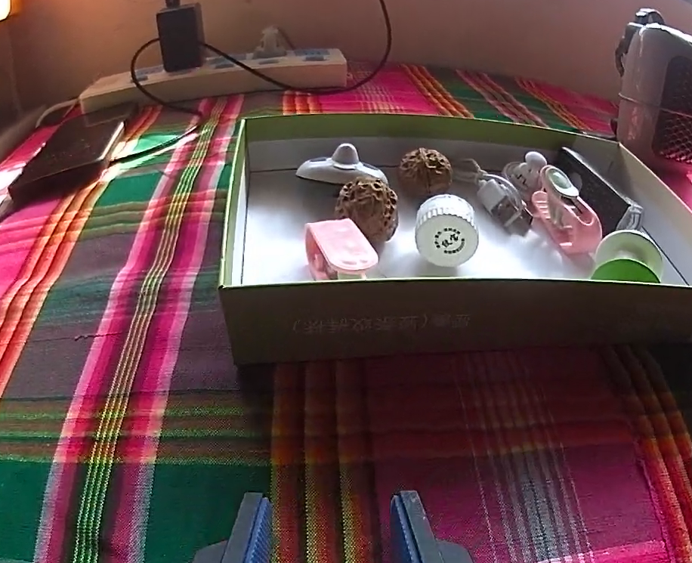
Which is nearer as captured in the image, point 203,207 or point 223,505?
point 223,505

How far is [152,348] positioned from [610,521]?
6.77 inches

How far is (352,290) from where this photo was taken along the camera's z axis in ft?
0.453

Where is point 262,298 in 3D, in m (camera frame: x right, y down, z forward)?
(-0.025, 0.005, 0.136)

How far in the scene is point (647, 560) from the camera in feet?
0.342

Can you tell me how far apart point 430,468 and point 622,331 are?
0.103 metres

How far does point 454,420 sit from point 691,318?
0.125 metres

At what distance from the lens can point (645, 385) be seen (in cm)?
15.8

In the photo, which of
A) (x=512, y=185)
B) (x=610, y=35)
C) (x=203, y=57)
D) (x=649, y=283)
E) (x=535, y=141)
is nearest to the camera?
(x=649, y=283)

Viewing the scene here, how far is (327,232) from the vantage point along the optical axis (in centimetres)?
17.7

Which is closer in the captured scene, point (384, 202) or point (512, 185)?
point (384, 202)

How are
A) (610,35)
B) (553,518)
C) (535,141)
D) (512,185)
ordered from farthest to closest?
(610,35), (535,141), (512,185), (553,518)

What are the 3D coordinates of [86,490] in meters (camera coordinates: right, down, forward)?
(-0.081, 0.061, 0.118)

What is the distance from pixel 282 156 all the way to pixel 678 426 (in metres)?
0.237

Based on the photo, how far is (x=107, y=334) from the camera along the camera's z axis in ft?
0.554

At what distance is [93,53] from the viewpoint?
461mm

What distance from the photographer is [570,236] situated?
0.703ft

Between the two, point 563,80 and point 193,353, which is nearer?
point 193,353

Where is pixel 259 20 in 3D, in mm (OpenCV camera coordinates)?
(-93, -309, 475)

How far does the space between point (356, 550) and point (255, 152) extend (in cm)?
21.2

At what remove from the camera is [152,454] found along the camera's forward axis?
0.424 ft

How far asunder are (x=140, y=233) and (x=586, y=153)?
10.75 inches

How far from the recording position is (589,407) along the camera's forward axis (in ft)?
0.489
